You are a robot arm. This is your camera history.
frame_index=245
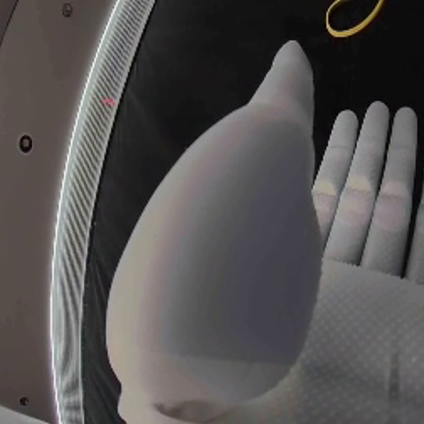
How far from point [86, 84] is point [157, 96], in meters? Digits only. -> 0.520
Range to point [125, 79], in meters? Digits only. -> 1.321
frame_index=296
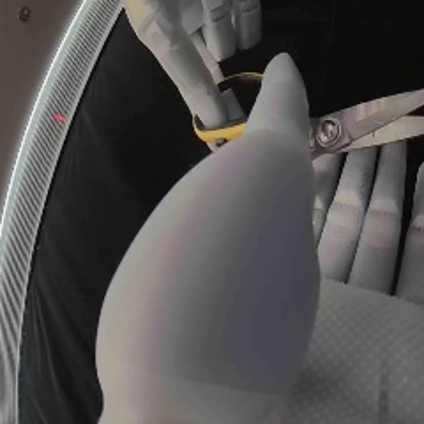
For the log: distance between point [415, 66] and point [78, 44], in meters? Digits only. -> 1.579
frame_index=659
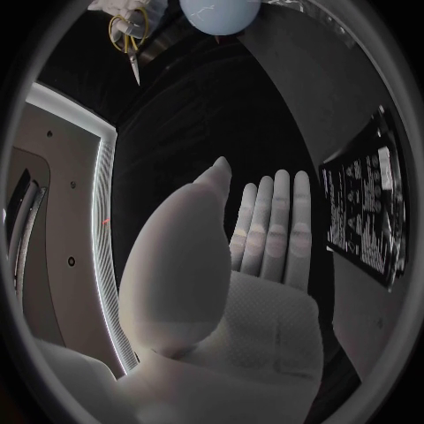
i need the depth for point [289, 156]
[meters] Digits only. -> 0.497
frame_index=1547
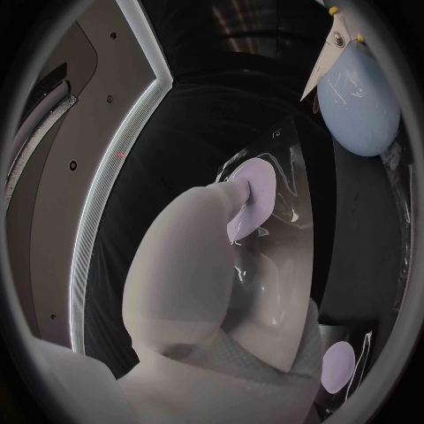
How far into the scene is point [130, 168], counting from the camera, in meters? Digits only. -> 1.018
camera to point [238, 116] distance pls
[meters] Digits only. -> 0.802
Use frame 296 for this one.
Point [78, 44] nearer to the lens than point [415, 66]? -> no
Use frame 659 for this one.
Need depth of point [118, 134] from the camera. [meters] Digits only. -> 1.227
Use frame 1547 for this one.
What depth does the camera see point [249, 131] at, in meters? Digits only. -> 0.746
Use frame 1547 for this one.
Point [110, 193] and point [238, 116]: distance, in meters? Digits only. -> 1.419
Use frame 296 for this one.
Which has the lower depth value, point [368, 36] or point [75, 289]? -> point [368, 36]
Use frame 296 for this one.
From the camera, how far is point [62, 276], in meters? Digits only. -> 1.027
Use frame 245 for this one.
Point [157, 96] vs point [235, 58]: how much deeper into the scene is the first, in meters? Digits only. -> 0.320
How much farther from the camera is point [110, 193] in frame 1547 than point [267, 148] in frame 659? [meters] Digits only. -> 0.472
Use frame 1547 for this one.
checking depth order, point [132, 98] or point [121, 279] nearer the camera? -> point [121, 279]
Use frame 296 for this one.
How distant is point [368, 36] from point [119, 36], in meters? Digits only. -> 1.268
